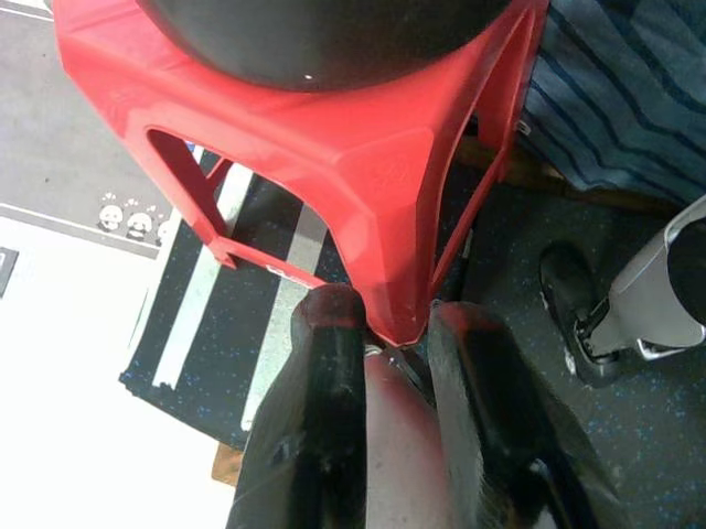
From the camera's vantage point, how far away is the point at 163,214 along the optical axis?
0.738 m

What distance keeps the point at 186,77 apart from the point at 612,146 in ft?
1.642

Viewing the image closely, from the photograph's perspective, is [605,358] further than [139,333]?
No

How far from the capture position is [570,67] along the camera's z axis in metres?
0.476

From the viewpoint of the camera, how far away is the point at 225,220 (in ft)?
2.299

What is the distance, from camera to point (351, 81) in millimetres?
214

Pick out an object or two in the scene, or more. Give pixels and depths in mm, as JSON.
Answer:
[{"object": "red stool", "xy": [365, 143], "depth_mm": 240}]

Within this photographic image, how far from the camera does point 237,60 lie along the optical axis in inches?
8.16

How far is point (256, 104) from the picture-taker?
0.805 ft

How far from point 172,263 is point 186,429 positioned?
0.272 m

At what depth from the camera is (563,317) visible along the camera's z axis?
0.630 meters

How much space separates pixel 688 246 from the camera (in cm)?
33.5

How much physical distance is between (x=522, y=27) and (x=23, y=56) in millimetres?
868

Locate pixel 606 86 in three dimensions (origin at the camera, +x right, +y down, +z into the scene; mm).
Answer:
(263, -194, 466)

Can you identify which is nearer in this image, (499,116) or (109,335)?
(499,116)

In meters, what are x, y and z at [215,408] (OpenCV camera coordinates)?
(-0.219, 0.215, 0.670)

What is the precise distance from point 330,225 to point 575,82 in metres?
0.359

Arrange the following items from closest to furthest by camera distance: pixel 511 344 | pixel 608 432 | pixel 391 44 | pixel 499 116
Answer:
pixel 511 344 → pixel 391 44 → pixel 499 116 → pixel 608 432
